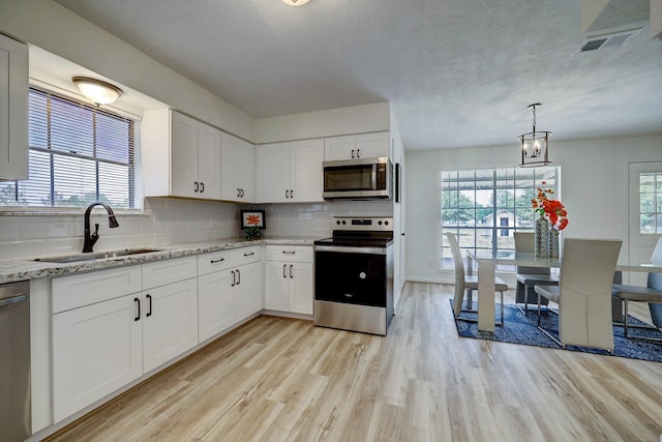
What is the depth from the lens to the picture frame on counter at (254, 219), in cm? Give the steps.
Edge pixels: (240, 219), (265, 219)
True size across the line of sight ≈ 33.9 cm
Size in pixels = 265 - 240 = 25 px
Focal length ≈ 270 px
Depth = focal length · true size / size in pixels = 270 · 33.9 / 25 = 366.1 cm
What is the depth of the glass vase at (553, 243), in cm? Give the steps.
Edge pixels: (552, 227), (551, 258)
True size across the line of sight ≈ 32.8 cm
Size in pixels = √((552 - 551)² + (258 - 227)²) = 31 px
Depth = focal length · true size / size in pixels = 270 · 32.8 / 31 = 285.7 cm
